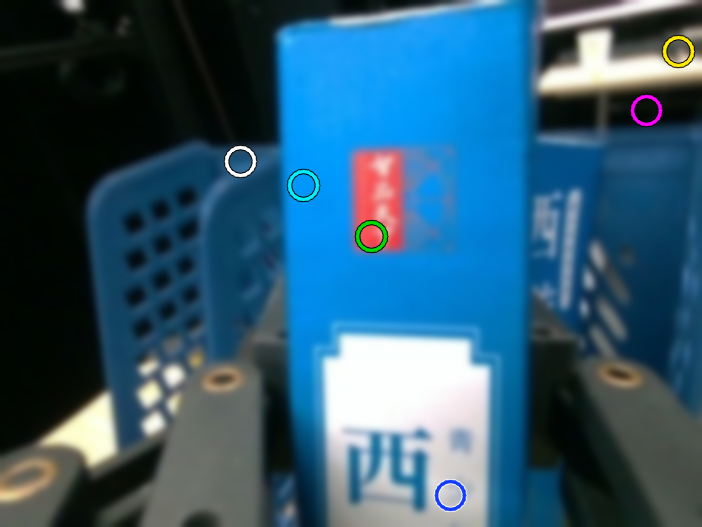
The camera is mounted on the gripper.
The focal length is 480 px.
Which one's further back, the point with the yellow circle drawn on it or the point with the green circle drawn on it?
the point with the yellow circle drawn on it
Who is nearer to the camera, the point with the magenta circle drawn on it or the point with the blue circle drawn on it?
the point with the blue circle drawn on it
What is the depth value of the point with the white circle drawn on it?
around 28.2cm
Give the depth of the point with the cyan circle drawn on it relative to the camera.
around 6.8cm
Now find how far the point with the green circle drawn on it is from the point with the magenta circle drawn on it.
around 189.7cm
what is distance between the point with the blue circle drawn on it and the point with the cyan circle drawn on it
around 5.0cm
